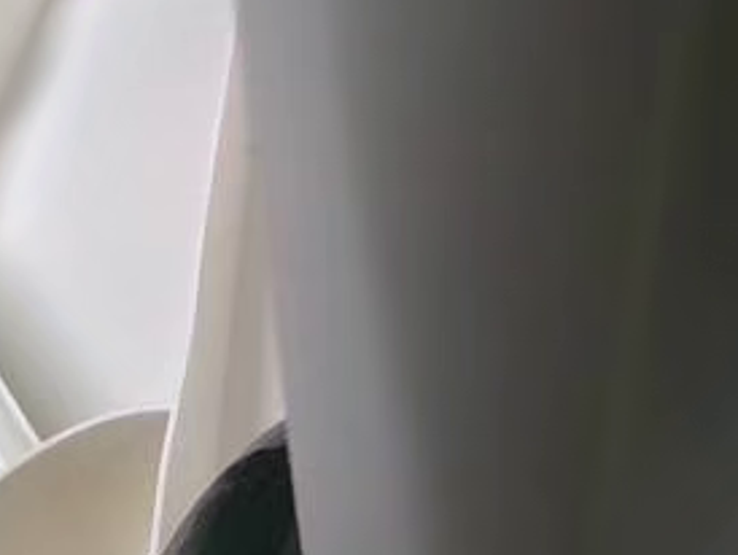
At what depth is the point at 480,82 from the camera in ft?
0.15

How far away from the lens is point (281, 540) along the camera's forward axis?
66 mm

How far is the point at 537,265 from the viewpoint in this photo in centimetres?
4.7

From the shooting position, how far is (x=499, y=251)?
1.87 inches

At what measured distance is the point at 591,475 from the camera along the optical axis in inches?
2.02

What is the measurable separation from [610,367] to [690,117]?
0.01 metres

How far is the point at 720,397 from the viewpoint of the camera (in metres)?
0.05

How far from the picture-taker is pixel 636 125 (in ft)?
0.14

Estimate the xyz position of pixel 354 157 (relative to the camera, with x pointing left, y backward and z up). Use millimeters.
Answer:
(1, -51, 5)

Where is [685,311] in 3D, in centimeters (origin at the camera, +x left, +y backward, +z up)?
(-1.4, -4.6, -0.1)

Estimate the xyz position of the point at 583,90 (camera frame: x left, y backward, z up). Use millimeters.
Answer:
(-9, -43, 7)

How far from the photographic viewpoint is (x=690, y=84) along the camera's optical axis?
41 mm

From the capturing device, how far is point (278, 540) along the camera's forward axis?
0.07 m
